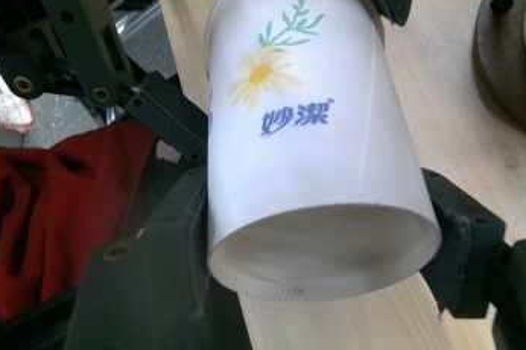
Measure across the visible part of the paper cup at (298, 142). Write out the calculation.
True size ≈ 4.3 cm
Opposite edges: (210, 143), (409, 141)
Size in pixels = √((409 − 210)² + (143 − 141)²) = 199 px
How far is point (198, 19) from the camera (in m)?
0.233
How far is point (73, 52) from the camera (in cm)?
9.3
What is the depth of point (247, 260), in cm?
7.3
